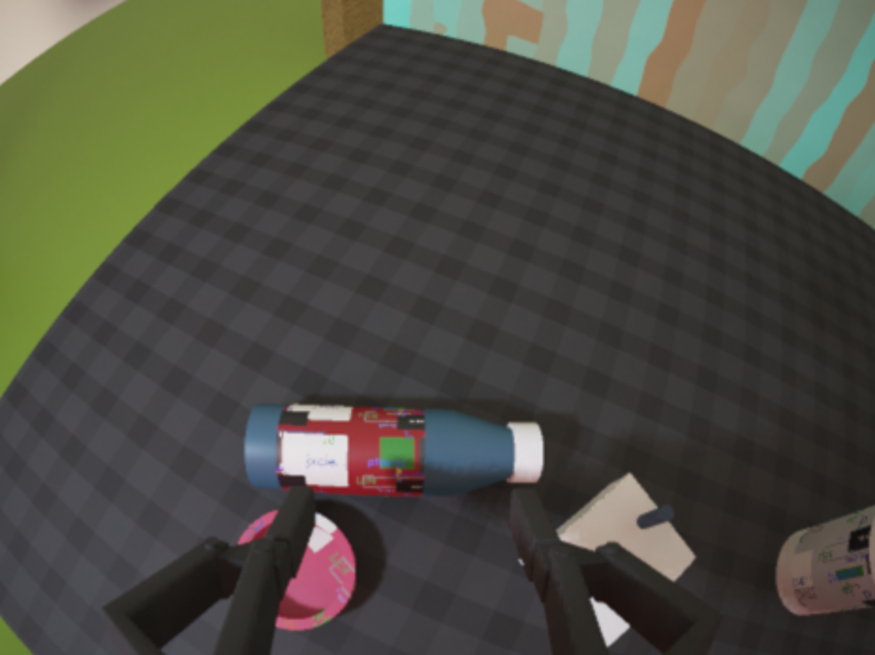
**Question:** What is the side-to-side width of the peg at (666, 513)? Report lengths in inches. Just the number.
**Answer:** 0.3

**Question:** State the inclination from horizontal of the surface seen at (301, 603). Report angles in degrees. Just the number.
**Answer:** 0

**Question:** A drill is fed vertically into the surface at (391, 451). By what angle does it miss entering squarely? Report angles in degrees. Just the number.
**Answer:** 15

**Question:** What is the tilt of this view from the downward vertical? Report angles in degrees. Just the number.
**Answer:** 32

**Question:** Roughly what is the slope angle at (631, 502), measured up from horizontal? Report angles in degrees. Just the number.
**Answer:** 0

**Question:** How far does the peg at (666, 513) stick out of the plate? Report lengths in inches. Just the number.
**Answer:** 0.9

